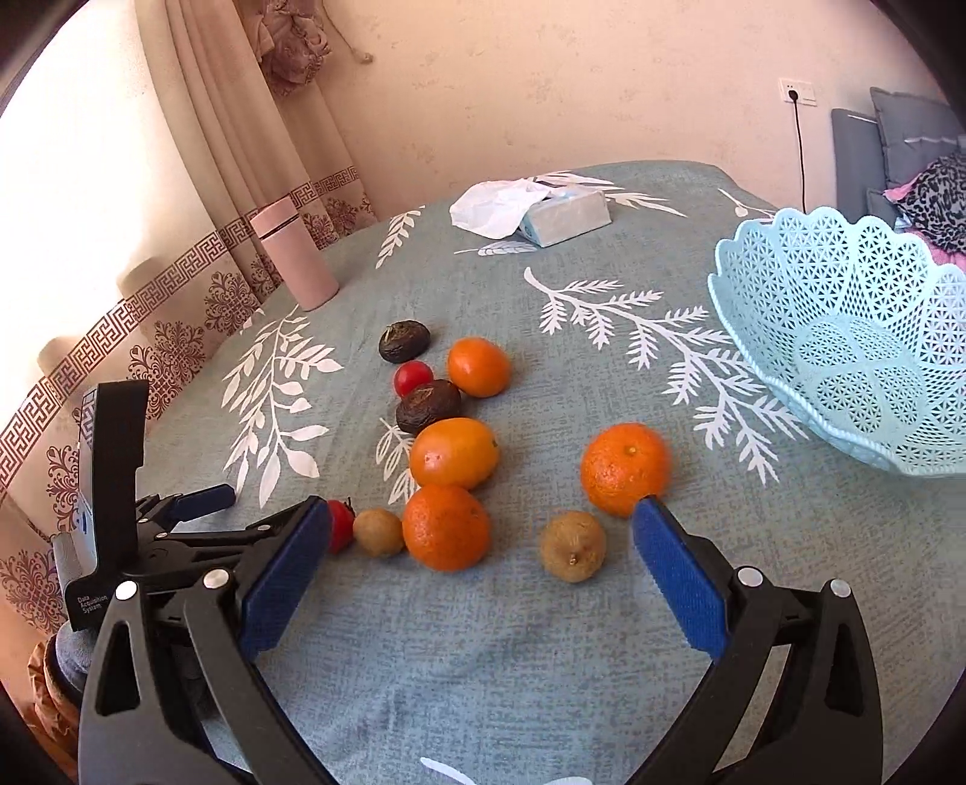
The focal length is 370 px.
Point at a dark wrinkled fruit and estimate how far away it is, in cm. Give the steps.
Location: (434, 401)
Edges: (396, 419), (459, 392)
Apparent span = √((459 - 396)² + (419 - 392)²) = 69 px
Physical span ≈ 4.0 cm
Distance from the camera = focal length · physical span / apparent span = 370 · 4.0 / 69 = 21.4 cm
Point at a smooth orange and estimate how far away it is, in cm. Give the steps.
Location: (477, 366)
Edges: (450, 351), (507, 385)
Apparent span = √((507 - 450)² + (385 - 351)²) = 66 px
Physical span ≈ 4.1 cm
Distance from the camera = focal length · physical span / apparent span = 370 · 4.1 / 66 = 23.0 cm
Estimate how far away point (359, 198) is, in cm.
101.8
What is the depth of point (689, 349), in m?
0.20
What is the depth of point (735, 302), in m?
0.17
